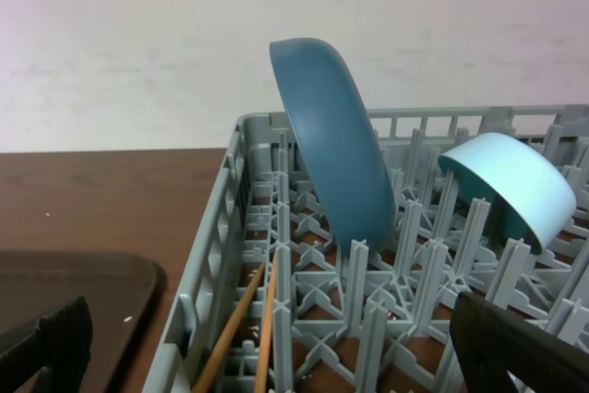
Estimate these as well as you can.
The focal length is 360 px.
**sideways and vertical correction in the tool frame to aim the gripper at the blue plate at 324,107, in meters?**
Right 0.033 meters, up 0.028 meters.

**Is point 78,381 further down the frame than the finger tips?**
Yes.

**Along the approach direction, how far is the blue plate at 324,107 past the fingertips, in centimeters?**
15.8 centimeters.

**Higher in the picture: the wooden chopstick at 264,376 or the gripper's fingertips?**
The gripper's fingertips.

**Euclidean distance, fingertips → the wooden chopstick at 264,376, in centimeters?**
16.4 centimeters.

